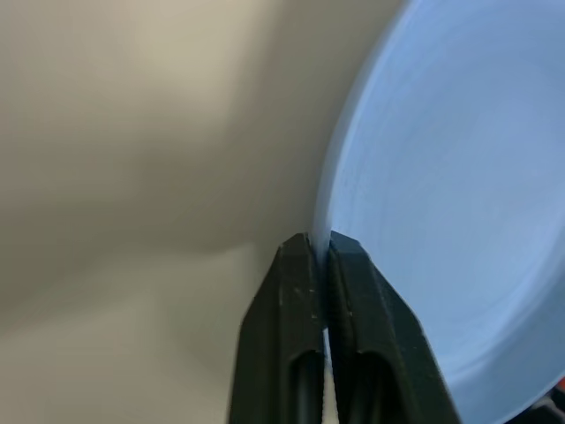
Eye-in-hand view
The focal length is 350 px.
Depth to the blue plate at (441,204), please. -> 0.125 m.
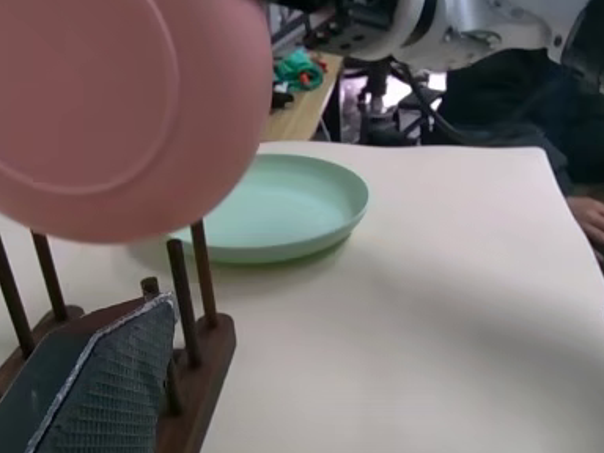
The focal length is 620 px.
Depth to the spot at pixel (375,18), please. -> 0.329 m.
